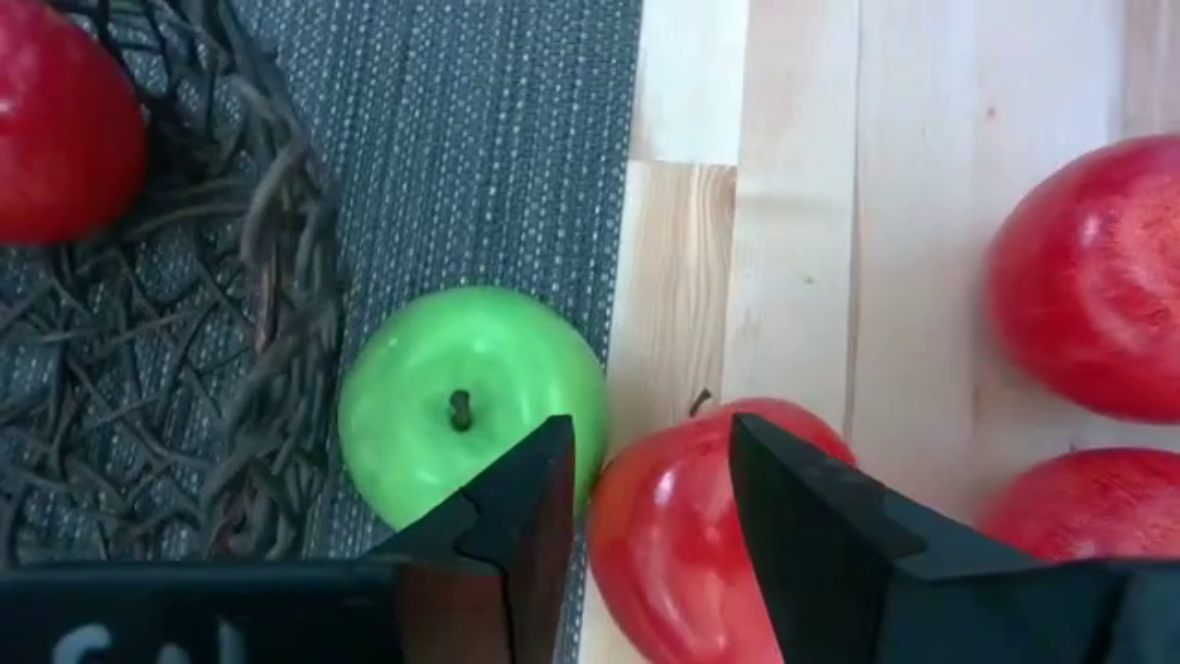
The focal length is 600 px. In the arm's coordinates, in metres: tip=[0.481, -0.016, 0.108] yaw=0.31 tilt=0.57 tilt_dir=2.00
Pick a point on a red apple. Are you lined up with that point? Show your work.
Red apple: at (670, 559)
Where the gripper would land: (649, 451)
Error right in the image ≈ 0.004 m
Error up in the image ≈ -0.027 m
Image right, in the arm's axes = (cos(yaw), sin(yaw)) = (cos(0.31), sin(0.31)) = (0.952, 0.305)
Image up, in the arm's axes = (-sin(yaw), cos(yaw)) = (-0.305, 0.952)
Move = error right · image right + error up · image up = 0.004 · (0.952, 0.305) + (-0.027) · (-0.305, 0.952) = (0.012, -0.024) m
Target = tip + move = (0.481, -0.016) + (0.012, -0.024) = (0.493, -0.040) m
Distance to move = √(0.012² + (-0.024)²) = 0.027 m
Lined up (within 0.02 m)? 0.027 ≥ 0.02, so no
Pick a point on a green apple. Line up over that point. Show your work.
Green apple: at (476, 366)
Where the gripper would land: (649, 451)
Error right in the image ≈ -0.046 m
Error up in the image ≈ 0.022 m
Image right, in the arm's axes = (cos(yaw), sin(yaw)) = (cos(0.31), sin(0.31)) = (0.952, 0.305)
Image up, in the arm's axes = (-sin(yaw), cos(yaw)) = (-0.305, 0.952)
Move = error right · image right + error up · image up = -0.046 · (0.952, 0.305) + 0.022 · (-0.305, 0.952) = (-0.051, 0.007) m
Target = tip + move = (0.481, -0.016) + (-0.051, 0.007) = (0.430, -0.009) m
Distance to move = √((-0.051)² + 0.007²) = 0.051 m
Lined up already (within 0.02 m)? 0.051 ≥ 0.02, so no
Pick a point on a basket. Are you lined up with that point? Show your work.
Basket: at (170, 320)
Where the gripper would land: (649, 451)
Error right in the image ≈ -0.190 m
Error up in the image ≈ 0.053 m
Image right, in the arm's axes = (cos(yaw), sin(yaw)) = (cos(0.31), sin(0.31)) = (0.952, 0.305)
Image up, in the arm's axes = (-sin(yaw), cos(yaw)) = (-0.305, 0.952)
Move = error right · image right + error up · image up = -0.190 · (0.952, 0.305) + 0.053 · (-0.305, 0.952) = (-0.197, -0.007) m
Target = tip + move = (0.481, -0.016) + (-0.197, -0.007) = (0.284, -0.023) m
Distance to move = √((-0.197)² + (-0.007)²) = 0.197 m
Lined up (within 0.02 m)? 0.197 ≥ 0.02, so no
